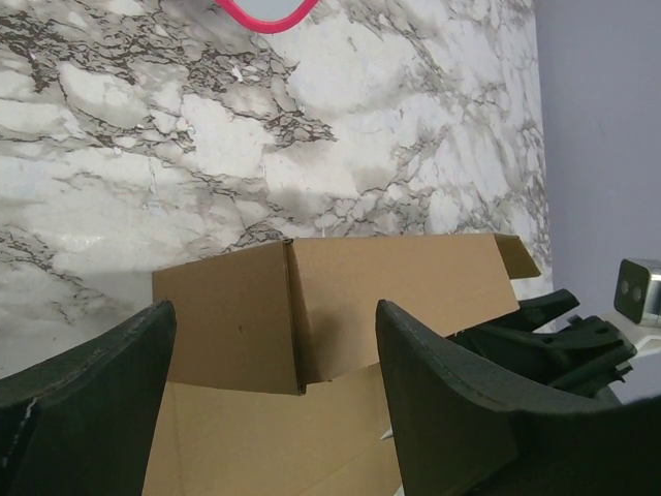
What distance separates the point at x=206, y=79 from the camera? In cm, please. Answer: 23.6 centimeters
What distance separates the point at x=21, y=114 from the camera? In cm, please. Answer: 16.5 centimeters
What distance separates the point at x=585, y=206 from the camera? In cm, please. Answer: 74.7 centimeters
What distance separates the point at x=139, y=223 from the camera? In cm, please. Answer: 20.1 centimeters
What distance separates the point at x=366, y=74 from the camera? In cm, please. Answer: 35.8 centimeters
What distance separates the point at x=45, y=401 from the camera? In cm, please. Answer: 6.7 centimeters
